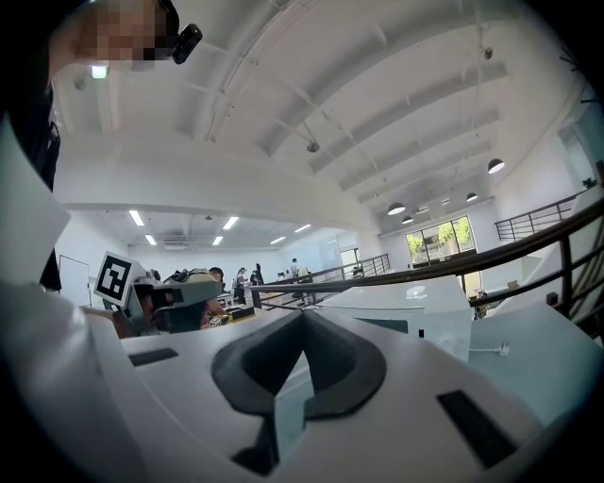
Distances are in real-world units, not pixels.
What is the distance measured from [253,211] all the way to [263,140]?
154.4 cm

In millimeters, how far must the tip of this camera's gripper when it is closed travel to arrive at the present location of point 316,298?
3089

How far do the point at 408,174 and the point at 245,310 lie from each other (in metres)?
5.674

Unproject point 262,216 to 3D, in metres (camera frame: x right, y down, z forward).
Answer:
(-0.769, -0.454, 2.587)

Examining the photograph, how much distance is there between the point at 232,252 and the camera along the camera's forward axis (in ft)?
17.426

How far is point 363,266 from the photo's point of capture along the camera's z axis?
4907 mm

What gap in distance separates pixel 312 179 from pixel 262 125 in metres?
1.962

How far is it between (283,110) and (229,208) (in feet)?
6.331

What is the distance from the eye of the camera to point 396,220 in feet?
17.818

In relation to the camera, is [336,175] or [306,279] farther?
[336,175]

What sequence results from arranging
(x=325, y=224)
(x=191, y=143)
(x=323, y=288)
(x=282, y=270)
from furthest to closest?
1. (x=282, y=270)
2. (x=325, y=224)
3. (x=191, y=143)
4. (x=323, y=288)

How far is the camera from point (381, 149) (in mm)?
3146

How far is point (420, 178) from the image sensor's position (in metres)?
3.732

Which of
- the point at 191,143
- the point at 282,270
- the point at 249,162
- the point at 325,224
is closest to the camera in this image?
the point at 191,143

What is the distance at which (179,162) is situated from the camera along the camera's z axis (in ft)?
5.352

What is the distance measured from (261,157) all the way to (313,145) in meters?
1.331

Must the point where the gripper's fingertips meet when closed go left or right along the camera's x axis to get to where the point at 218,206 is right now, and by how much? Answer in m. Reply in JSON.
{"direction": "left", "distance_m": 1.332}

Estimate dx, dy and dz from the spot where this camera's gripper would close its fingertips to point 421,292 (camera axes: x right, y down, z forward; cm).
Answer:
(34.8, 9.9, 22.6)

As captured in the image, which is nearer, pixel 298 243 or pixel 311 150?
pixel 311 150

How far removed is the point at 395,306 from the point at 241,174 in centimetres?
286.1

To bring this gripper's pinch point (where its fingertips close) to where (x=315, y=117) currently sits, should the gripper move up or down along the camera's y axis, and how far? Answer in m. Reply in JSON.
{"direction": "up", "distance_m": 2.355}

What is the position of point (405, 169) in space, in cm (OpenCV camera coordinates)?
(318.8, -225.2, 365.8)

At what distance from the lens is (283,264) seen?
537.0 cm

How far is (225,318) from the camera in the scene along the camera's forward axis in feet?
3.573

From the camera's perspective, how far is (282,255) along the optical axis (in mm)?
5461

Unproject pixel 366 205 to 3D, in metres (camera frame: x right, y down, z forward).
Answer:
(2.567, -1.461, 5.482)

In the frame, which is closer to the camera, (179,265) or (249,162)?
(249,162)
